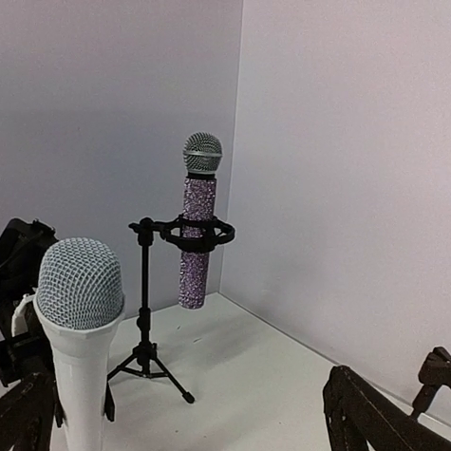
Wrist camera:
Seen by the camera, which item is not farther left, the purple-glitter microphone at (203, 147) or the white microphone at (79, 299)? The purple-glitter microphone.
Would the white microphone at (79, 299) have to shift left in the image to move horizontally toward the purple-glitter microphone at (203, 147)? No.
